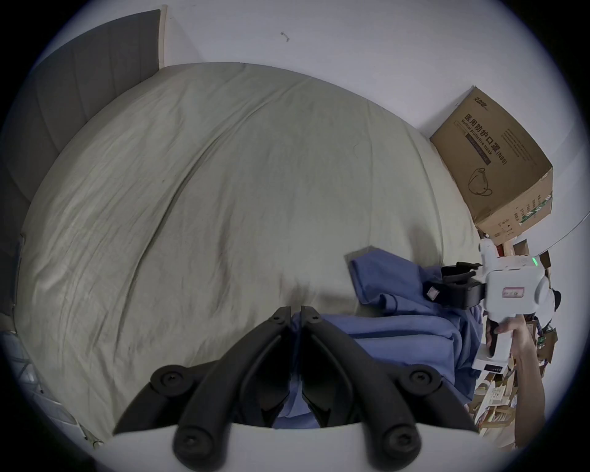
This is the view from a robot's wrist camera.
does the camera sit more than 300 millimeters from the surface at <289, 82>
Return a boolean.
true
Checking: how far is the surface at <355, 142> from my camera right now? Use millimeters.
343 millimeters
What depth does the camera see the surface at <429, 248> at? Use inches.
10.8 inches
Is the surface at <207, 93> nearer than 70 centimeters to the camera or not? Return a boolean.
true
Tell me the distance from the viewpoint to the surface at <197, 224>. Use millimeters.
175 millimeters
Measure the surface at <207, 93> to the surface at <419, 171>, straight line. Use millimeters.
609 millimeters
